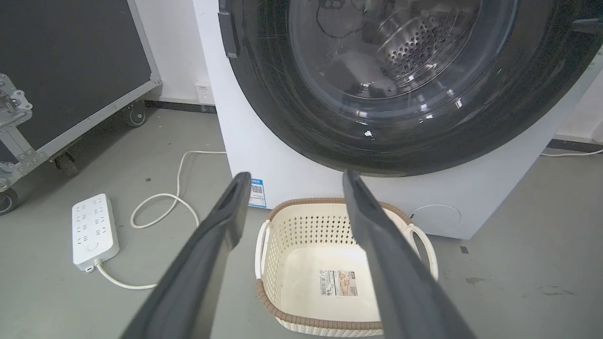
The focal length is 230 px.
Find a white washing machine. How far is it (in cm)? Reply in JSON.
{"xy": [245, 141], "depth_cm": 50.8}
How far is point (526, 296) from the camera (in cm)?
48.8
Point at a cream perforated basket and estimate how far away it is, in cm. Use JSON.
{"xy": [282, 207], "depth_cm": 49.7}
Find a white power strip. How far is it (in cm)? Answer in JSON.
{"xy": [92, 230], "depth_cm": 60.5}
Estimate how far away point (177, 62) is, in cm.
102.8
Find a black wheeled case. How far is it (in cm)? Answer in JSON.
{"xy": [71, 70], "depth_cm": 70.7}
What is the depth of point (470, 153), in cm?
36.7
